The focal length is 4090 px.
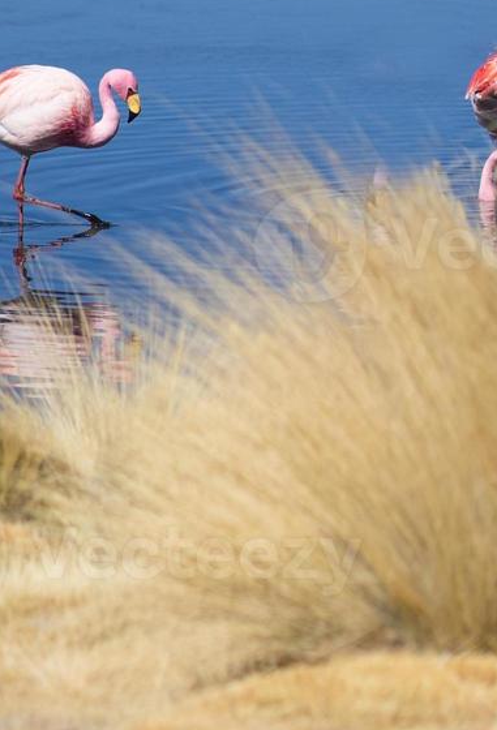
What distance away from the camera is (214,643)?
8524mm

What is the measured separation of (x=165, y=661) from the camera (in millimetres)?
8368

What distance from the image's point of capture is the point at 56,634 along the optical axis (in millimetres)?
8810

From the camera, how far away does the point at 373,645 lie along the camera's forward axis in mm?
8481

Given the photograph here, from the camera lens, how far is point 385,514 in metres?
8.43

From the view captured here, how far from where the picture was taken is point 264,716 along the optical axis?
7.80 meters

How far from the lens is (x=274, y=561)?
8.67 metres

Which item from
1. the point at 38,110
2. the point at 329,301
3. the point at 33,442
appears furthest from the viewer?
the point at 38,110

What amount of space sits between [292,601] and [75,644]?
0.51 metres

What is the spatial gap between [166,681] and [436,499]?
2.20 ft

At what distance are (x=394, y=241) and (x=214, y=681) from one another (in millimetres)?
1878

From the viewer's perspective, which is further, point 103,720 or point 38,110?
point 38,110

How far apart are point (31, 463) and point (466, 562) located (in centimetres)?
299

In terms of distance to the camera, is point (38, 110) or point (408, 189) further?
point (38, 110)

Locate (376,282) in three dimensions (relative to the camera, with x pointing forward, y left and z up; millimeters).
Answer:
(8978, -281, 182)

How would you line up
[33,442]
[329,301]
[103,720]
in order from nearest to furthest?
[103,720] < [329,301] < [33,442]

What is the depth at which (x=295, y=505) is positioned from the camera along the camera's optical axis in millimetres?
8777

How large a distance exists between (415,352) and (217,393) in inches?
49.8

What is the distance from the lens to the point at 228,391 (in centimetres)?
944

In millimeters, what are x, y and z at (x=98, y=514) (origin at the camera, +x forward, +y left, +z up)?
(10009, 367, -365)

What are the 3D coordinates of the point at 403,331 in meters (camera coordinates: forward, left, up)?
(8.76, -0.33, 0.07)

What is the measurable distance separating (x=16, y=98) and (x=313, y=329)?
13.7 meters

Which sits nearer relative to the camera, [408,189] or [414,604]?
[414,604]
